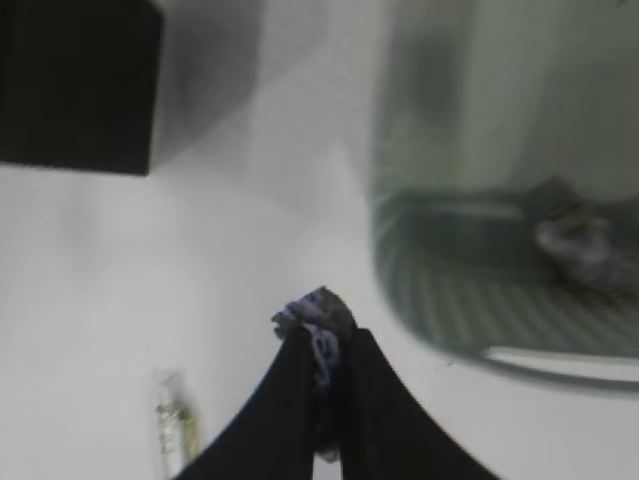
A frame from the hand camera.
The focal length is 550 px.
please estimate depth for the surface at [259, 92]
The surface at [259, 92] appears at a camera distance of 0.245 m.

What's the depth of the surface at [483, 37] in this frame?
In camera coordinates, the surface at [483, 37] has a depth of 0.237 m.

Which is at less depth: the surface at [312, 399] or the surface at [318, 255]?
In the depth comparison of the surface at [312, 399] and the surface at [318, 255], the closer one is the surface at [312, 399].

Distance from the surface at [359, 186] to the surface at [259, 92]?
From the surface at [259, 92] to the surface at [359, 186] it is 0.061 m.

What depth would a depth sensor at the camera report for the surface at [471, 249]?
The surface at [471, 249] is at a depth of 0.246 m.

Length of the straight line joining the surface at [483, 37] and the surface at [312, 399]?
The surface at [483, 37] and the surface at [312, 399] sit about 0.194 m from each other.

